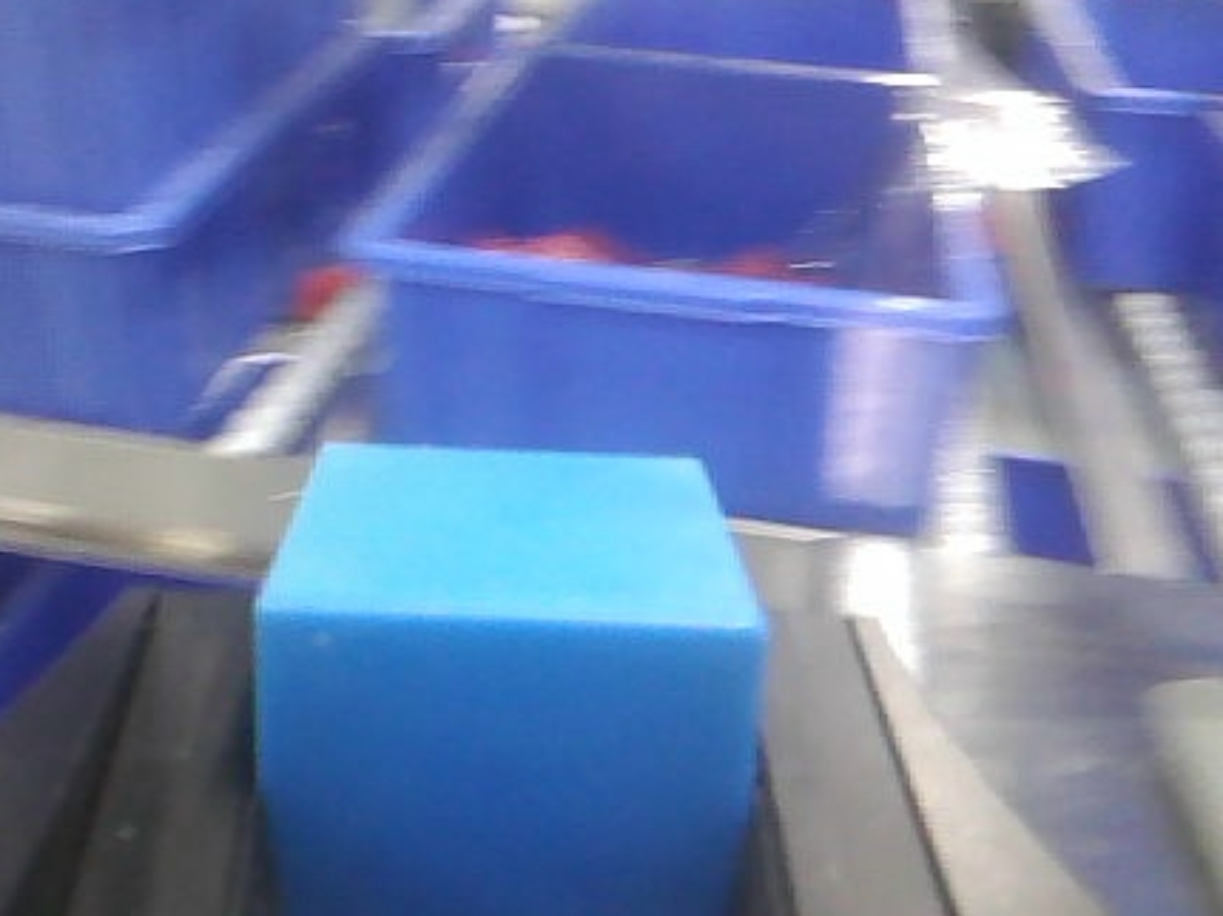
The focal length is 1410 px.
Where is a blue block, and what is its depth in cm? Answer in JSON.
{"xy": [510, 655], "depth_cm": 9.2}
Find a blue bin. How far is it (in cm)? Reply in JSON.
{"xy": [814, 393], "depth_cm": 73.8}
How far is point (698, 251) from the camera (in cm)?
117.0
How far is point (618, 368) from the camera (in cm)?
75.3
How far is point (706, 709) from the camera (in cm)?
9.3
